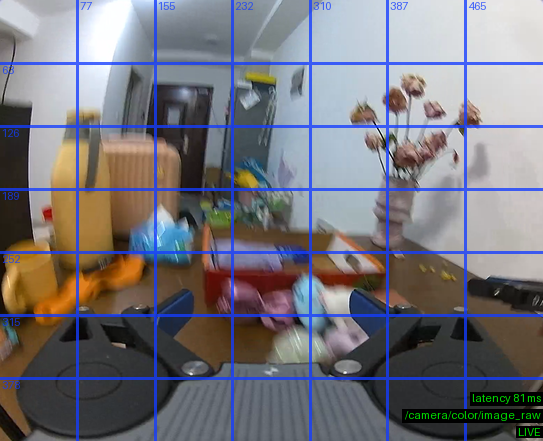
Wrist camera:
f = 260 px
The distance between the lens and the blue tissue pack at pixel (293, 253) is 23 inches.
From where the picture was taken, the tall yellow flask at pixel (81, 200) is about 15 inches away.
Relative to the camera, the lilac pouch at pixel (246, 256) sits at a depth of 21 inches.
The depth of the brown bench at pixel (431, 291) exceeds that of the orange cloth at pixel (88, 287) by 7 inches.
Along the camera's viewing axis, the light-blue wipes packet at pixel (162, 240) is 20 inches out.
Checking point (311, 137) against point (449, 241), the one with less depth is point (449, 241).
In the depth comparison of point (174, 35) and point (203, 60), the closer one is point (174, 35).
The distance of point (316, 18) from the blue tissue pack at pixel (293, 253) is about 92 inches.
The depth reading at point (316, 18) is 73 inches.
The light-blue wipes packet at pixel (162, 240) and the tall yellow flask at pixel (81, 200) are 7 inches apart.
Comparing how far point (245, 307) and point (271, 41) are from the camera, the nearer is point (245, 307).
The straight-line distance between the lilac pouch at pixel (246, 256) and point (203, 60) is 177 inches.
